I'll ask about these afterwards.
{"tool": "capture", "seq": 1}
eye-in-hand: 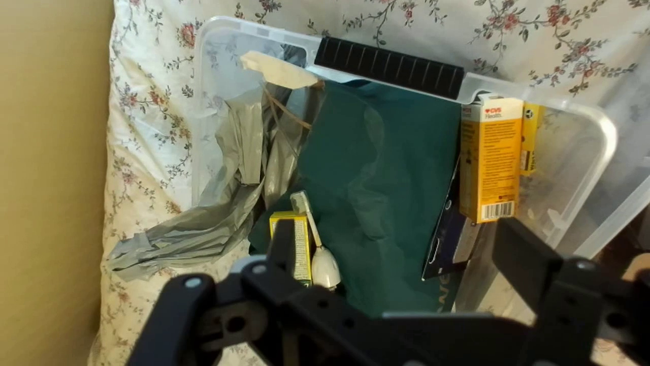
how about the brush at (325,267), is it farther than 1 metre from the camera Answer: no
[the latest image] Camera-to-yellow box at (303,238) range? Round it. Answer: 0.45 metres
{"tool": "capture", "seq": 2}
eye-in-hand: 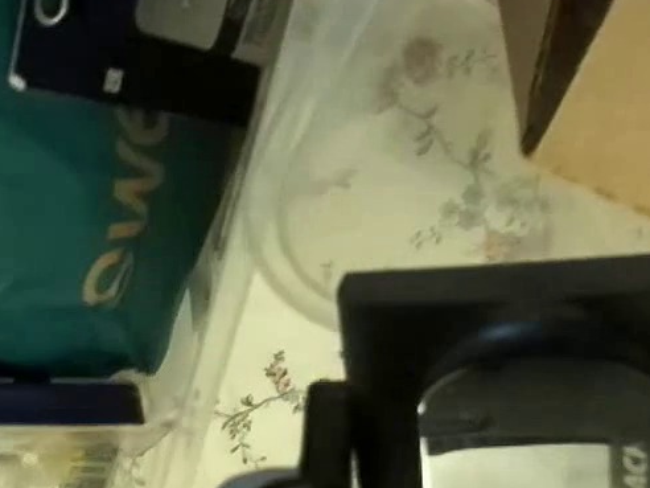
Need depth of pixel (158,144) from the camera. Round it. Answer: 0.38 metres
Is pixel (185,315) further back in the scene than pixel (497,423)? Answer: yes
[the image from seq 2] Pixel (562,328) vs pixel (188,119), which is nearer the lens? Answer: pixel (562,328)
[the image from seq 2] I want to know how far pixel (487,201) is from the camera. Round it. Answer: 0.52 metres
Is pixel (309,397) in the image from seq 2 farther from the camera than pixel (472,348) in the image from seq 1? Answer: yes
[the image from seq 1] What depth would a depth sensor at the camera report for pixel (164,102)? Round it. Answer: 0.67 metres
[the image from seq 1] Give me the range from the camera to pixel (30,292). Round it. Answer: 1.04 metres
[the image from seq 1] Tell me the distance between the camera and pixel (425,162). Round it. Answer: 0.39 metres
